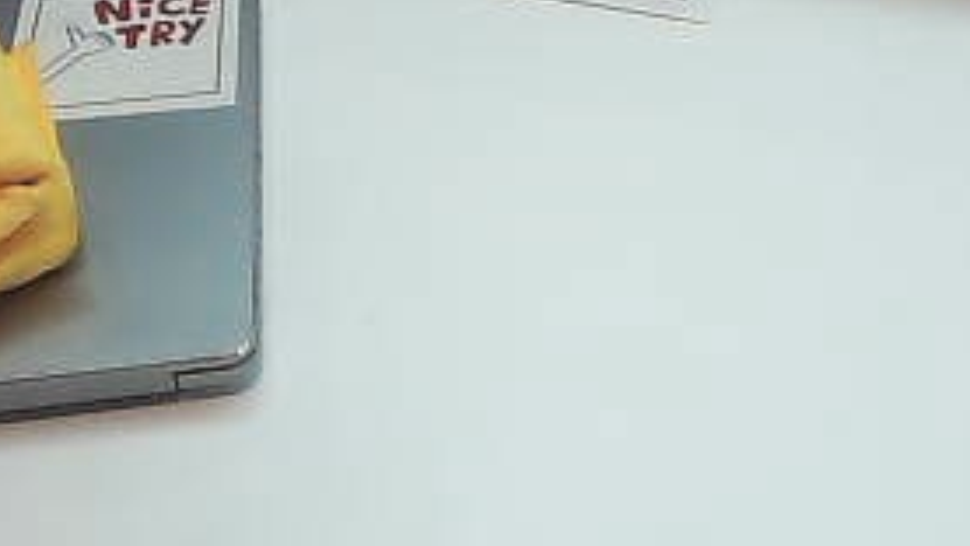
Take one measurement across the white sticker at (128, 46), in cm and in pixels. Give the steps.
Physical size ≈ 8.0 cm
Endpoints: (37, 53), (236, 39)
Size in pixels = sqrt((236 - 37)^2 + (53 - 39)^2) = 199 px
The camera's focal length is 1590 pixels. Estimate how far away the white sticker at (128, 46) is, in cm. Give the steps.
Depth = focal length * physical size / size in pixels = 1590 * 8.0 / 199 = 63.9 cm
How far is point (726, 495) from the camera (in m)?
0.506
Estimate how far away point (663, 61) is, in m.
0.671
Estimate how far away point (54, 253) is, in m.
0.542
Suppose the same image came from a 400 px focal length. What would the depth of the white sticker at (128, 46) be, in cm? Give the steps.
Depth = focal length * physical size / size in pixels = 400 * 8.0 / 199 = 16.1 cm
